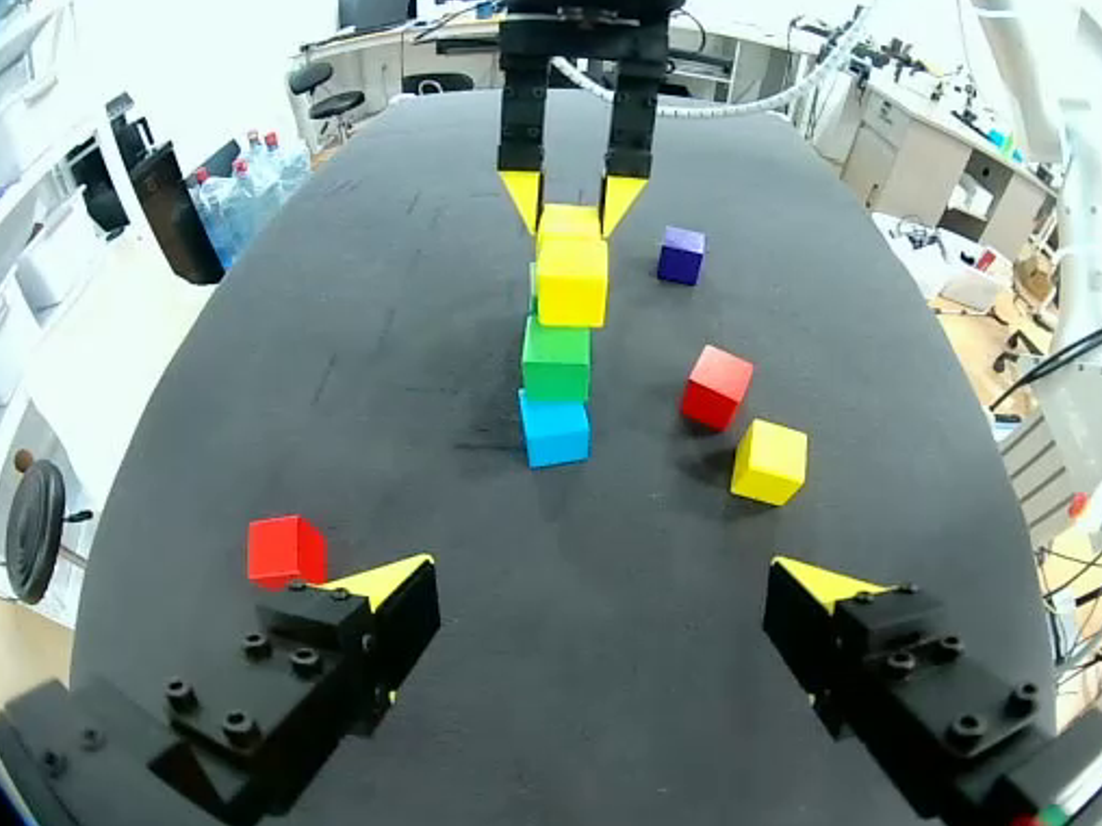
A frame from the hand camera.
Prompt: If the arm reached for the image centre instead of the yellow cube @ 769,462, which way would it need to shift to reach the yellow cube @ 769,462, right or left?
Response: right

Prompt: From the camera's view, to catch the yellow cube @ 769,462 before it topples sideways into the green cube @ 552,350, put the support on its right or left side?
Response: left

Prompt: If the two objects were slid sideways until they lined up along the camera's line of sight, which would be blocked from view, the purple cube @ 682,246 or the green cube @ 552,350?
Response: the purple cube

